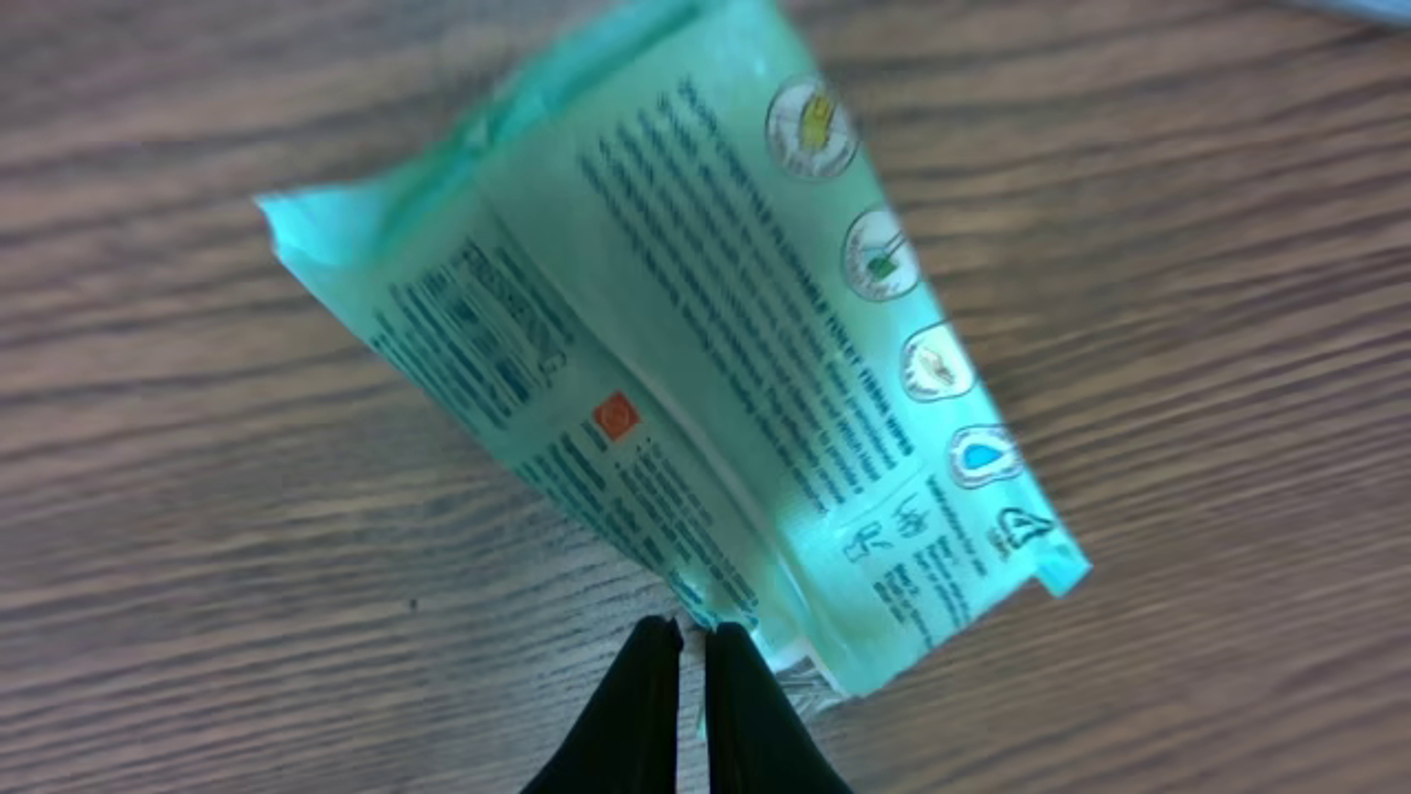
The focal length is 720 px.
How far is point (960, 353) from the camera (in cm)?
12.5
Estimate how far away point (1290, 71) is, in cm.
12.0
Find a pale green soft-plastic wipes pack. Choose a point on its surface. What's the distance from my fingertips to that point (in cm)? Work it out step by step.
Where the fingertips would meet: at (697, 656), depth: about 9.5 cm
Pale green soft-plastic wipes pack: at (625, 272), depth: about 10.2 cm
Ahead = object depth - fingertip depth = 10.2 - 9.5 = 0.7 cm
Right of the fingertips: about -1.0 cm
Down from the fingertips: about -5.2 cm
Total distance = sqrt(ahead^2 + right^2 + down^2) = sqrt(0.7^2 + (-1.0)^2 + (-5.2)^2) = 5.3 cm
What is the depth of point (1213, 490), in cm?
14.5
